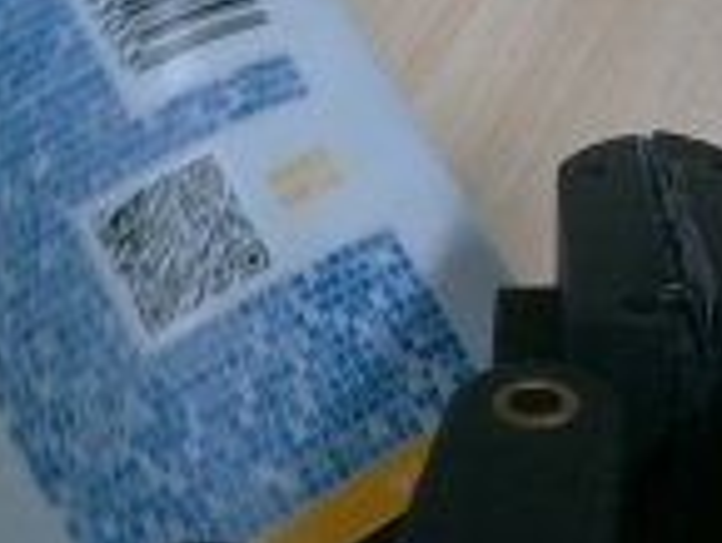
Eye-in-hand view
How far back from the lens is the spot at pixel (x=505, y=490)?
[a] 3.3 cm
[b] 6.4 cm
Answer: b
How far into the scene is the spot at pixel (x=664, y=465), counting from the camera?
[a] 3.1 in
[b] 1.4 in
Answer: a
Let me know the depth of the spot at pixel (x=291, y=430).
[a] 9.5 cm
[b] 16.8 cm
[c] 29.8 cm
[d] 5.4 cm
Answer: a
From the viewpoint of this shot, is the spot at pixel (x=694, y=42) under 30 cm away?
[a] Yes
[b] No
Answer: a
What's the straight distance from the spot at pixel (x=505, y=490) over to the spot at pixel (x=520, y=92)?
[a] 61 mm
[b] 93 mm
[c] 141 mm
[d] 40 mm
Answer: b
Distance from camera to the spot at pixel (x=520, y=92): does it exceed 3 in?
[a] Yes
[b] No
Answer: a
